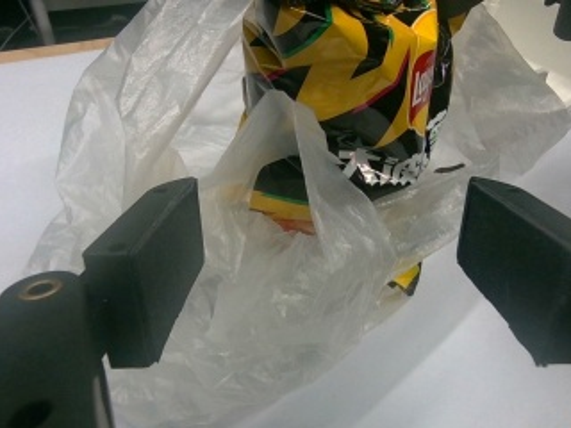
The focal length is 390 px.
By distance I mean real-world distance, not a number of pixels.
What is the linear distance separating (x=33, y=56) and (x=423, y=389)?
0.499 m

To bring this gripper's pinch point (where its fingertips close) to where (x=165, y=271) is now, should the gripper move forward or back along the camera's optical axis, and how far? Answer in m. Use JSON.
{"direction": "back", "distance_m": 0.028}

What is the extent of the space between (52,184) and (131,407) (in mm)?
172

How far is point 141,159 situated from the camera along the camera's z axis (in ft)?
0.593

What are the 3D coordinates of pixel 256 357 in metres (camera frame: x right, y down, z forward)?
(-0.014, 0.071, 0.193)

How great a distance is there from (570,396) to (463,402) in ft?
0.218

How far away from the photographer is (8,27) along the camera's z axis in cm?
169.5

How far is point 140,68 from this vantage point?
189 mm

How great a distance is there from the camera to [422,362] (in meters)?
0.212

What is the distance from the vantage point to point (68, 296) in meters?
0.069

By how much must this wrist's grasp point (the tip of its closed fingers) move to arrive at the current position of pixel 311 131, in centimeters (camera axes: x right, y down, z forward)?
(-0.6, -3.3, 3.2)

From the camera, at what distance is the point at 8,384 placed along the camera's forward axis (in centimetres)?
5.2

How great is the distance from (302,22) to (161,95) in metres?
0.085

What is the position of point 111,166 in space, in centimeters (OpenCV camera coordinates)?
(-8.3, -2.3, 19.1)

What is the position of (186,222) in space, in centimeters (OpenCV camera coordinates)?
(-2.3, 0.2, 9.4)

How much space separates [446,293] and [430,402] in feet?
0.245

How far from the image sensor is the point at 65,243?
8.30 inches

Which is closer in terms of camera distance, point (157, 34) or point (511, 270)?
point (511, 270)

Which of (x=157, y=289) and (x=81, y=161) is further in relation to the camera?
(x=81, y=161)

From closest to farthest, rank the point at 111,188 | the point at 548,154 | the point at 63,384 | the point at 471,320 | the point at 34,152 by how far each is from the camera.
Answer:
1. the point at 63,384
2. the point at 111,188
3. the point at 471,320
4. the point at 34,152
5. the point at 548,154

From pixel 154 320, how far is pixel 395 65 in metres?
0.114

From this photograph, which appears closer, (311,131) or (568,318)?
(568,318)

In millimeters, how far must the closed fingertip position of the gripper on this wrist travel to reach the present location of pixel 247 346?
109

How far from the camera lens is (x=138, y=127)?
183mm

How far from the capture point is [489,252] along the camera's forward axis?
89 mm

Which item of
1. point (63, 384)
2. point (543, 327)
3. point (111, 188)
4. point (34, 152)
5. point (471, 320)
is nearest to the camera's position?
point (63, 384)

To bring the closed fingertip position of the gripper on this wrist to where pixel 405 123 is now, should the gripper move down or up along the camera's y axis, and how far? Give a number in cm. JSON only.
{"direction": "up", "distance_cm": 3.8}
